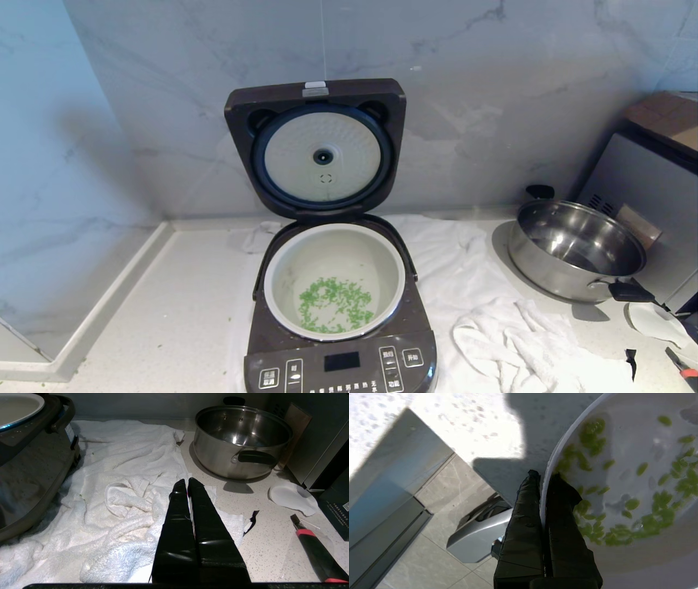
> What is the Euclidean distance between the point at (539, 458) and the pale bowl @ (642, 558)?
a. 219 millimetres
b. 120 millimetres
b. 120 millimetres
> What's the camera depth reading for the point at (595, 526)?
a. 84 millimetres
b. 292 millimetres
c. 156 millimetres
c. 156 millimetres
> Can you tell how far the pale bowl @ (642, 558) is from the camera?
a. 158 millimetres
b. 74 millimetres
a. 158 millimetres
